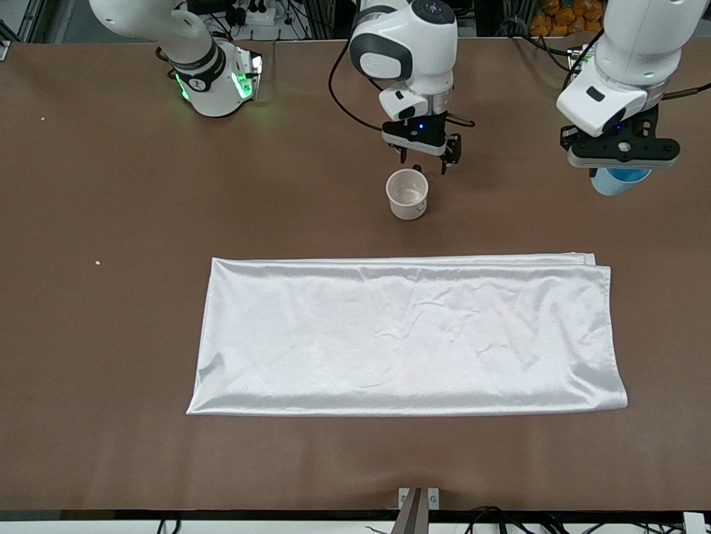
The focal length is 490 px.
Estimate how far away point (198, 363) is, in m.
1.04
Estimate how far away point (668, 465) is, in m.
0.97
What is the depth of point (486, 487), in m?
0.96
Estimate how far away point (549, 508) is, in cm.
94.9
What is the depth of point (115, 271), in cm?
113.5
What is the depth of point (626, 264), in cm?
111.7
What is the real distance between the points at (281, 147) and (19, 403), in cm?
80.4
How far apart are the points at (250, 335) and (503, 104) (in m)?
0.84
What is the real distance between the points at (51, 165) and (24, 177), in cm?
6.6
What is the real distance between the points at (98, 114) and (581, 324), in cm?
132.2
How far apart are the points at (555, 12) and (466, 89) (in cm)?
114.6
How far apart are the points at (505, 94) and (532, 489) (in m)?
0.94
